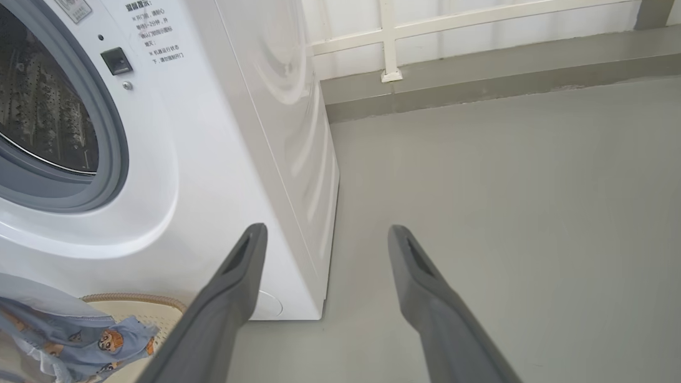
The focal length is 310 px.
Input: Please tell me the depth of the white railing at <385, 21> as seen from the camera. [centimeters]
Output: 96.0cm
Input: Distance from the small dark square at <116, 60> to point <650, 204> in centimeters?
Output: 84.1cm
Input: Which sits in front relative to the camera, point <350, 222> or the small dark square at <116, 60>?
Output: The small dark square at <116, 60>
